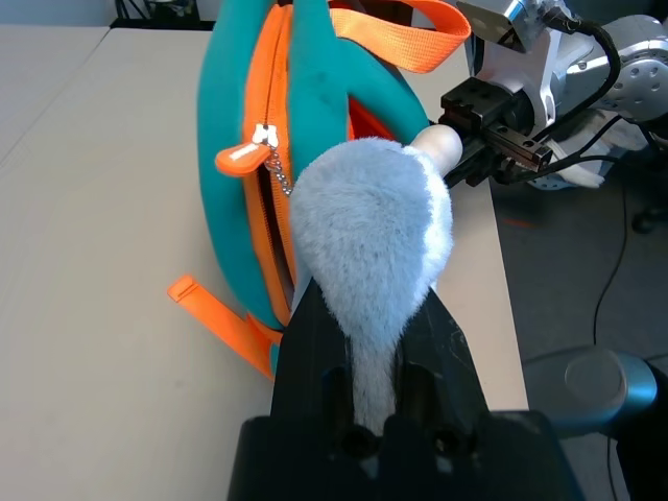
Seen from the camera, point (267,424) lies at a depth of 0.065 metres.
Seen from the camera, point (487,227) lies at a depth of 0.445 metres.
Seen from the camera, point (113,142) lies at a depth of 0.520 metres.
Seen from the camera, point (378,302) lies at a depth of 0.094 metres.
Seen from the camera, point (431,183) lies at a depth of 0.102 metres.
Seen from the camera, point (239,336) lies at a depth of 0.363 metres.
